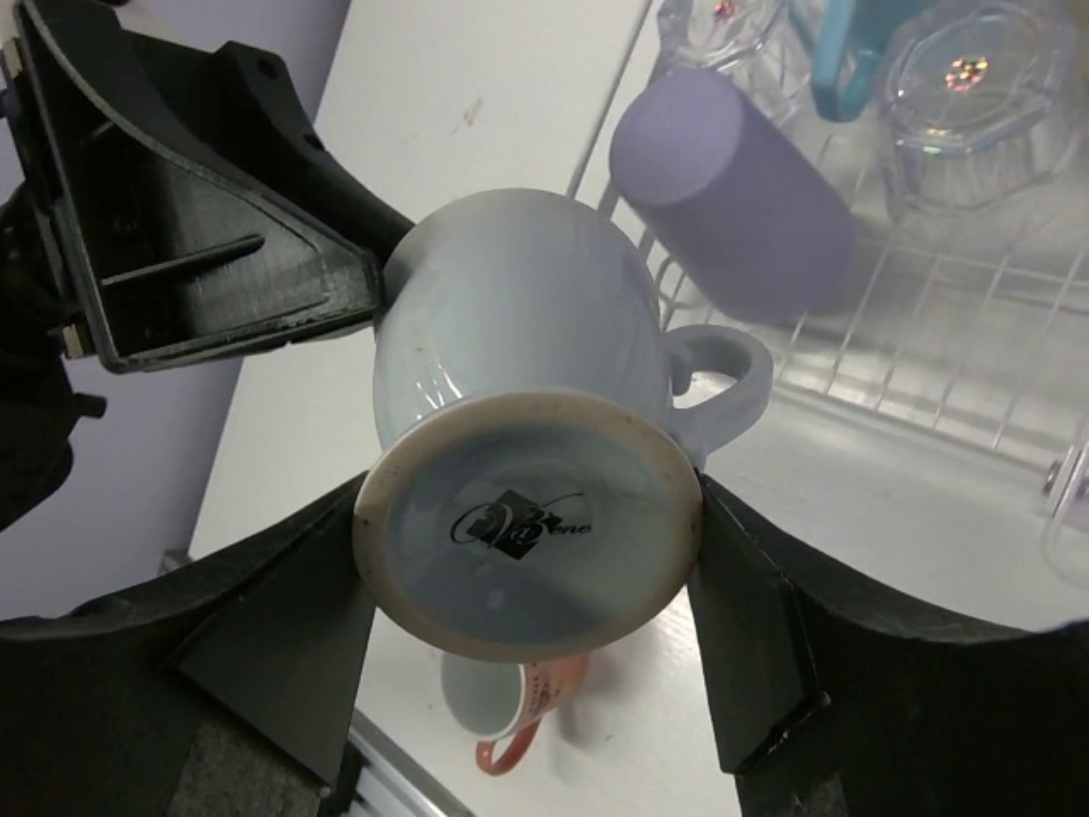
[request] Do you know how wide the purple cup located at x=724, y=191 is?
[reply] The real-world width of the purple cup located at x=724, y=191 is close to 2.7 inches.
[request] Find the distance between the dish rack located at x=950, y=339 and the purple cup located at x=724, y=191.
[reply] As the crow flies, the dish rack located at x=950, y=339 to the purple cup located at x=724, y=191 is 7.1 inches.
